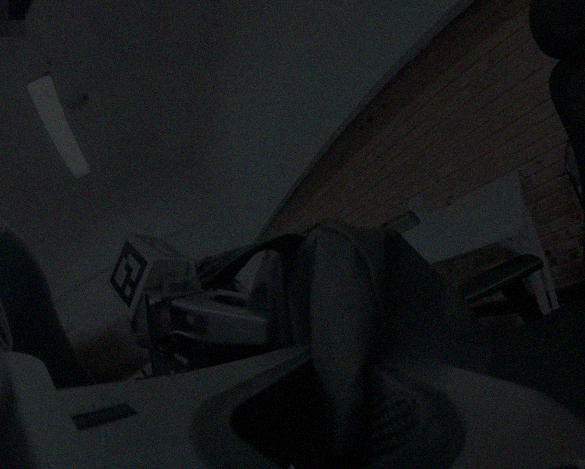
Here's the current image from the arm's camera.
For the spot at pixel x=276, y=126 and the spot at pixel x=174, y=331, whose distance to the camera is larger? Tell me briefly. The spot at pixel x=276, y=126 is farther.
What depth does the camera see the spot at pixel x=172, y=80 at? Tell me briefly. Maybe 6.1 ft.
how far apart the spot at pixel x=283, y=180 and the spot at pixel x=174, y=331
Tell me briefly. Around 5.0 ft, point to point.
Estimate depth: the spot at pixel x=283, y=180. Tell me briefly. It's roughly 5.4 ft from the lens.
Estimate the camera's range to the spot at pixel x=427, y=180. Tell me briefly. About 3.0 ft from the camera.
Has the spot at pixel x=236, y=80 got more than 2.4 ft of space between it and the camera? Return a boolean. true
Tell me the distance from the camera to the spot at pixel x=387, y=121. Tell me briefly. The depth is 3.1 ft.
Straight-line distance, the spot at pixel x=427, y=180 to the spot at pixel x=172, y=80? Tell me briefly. About 8.1 ft, straight-line.
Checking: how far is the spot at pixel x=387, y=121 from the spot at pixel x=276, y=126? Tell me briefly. Best guess: 2.6 ft.
